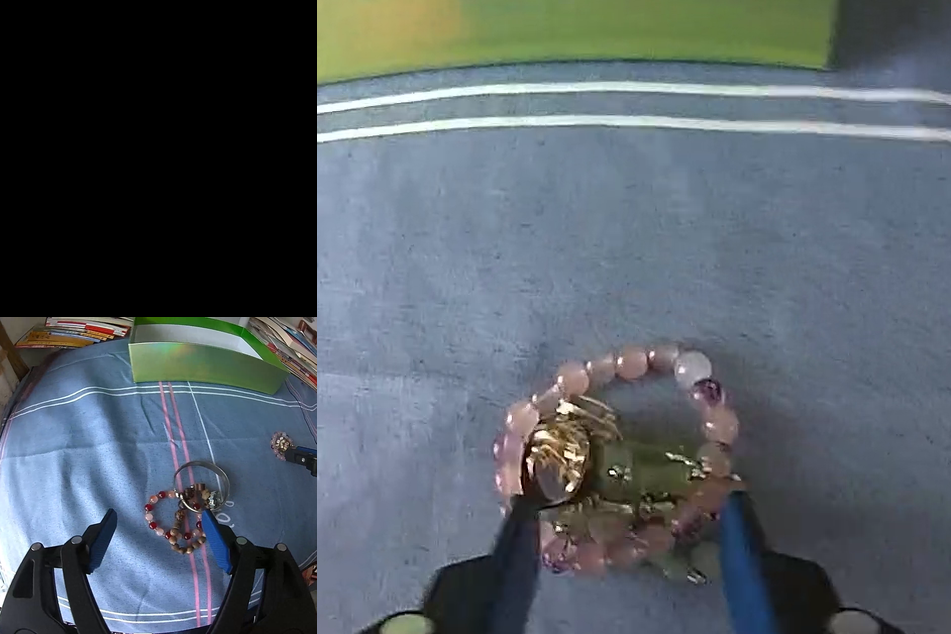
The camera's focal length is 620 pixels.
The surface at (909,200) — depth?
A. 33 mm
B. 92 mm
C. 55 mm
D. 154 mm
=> D.
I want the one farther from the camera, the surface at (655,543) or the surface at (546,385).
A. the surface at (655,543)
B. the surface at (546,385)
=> B.
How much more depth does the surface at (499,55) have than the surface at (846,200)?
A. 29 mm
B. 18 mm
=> A.
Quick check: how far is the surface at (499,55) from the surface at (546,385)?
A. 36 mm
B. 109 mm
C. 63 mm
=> B.
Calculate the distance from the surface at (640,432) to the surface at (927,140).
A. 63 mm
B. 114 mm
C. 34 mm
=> B.
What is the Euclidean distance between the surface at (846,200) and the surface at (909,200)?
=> 18 mm
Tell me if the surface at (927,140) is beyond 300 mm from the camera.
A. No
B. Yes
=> A.
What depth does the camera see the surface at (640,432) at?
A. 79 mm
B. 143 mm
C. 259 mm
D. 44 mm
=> B.
